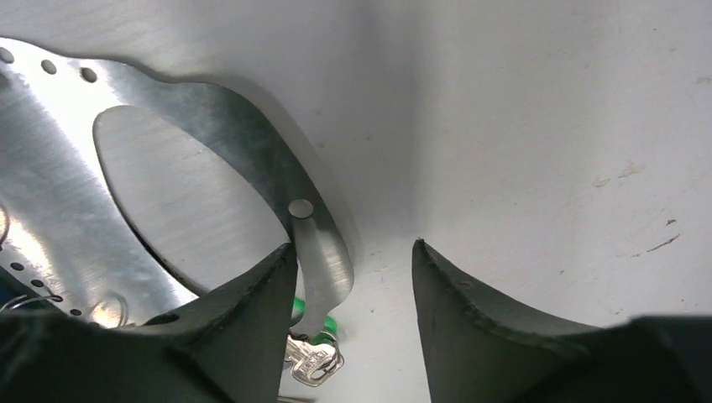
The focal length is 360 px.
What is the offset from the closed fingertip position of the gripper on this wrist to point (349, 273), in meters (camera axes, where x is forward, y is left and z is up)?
(0.017, 0.002, -0.014)

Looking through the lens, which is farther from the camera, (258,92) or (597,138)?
(597,138)

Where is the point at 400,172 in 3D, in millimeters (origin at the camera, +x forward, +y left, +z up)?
(141, -17, 12)

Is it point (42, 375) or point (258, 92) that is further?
point (258, 92)

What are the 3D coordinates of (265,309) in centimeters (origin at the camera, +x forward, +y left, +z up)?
(9.5, 2.4, -2.7)

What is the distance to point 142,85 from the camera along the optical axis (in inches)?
4.22

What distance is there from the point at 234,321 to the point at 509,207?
0.130 m

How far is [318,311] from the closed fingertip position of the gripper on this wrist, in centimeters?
4.6

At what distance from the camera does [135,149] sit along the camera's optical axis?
118 mm

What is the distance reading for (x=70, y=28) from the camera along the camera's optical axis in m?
0.097

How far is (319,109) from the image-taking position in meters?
0.121

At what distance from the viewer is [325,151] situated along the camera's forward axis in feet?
0.427

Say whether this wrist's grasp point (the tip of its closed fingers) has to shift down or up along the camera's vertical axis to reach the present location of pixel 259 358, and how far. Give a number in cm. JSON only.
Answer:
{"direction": "down", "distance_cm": 2.1}

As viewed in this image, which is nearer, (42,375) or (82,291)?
(42,375)

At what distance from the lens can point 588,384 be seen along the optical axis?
0.133 ft

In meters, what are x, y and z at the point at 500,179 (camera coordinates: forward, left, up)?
(0.151, -0.060, 0.011)

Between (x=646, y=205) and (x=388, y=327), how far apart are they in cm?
14.3

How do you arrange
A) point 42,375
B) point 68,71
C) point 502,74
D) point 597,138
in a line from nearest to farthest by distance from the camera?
point 42,375 < point 68,71 < point 502,74 < point 597,138

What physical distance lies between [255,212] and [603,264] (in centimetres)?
18.7

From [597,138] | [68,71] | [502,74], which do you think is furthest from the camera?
[597,138]

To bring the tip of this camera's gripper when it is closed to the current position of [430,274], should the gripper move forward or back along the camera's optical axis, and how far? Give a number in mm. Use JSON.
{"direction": "back", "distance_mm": 42}

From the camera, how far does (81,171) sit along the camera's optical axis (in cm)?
11.8

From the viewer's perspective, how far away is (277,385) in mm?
109

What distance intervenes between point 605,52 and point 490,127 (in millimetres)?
47

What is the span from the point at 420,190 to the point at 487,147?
31mm

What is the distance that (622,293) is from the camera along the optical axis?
0.216m

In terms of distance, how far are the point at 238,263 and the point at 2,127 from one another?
8.6 centimetres
